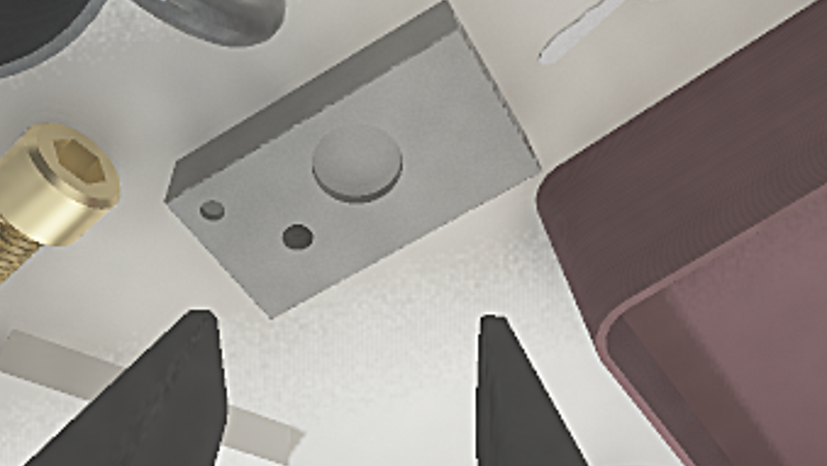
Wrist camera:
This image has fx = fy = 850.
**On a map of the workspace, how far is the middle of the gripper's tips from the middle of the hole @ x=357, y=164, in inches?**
2 inches.

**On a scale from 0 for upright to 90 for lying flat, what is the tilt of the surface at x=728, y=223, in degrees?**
1 deg.

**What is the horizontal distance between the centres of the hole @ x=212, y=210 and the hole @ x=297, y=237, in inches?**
1 inch.

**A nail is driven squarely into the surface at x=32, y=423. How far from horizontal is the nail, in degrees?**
90 deg.

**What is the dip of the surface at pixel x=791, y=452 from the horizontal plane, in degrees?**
0 deg.

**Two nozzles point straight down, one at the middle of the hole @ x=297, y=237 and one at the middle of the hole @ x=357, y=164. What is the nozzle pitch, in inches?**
1 inch.

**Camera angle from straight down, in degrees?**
33 deg.

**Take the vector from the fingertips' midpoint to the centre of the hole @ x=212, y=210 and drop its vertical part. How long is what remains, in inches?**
3 inches.

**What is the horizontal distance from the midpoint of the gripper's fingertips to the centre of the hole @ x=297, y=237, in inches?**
3 inches.

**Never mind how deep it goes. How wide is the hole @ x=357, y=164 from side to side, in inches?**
1 inch.

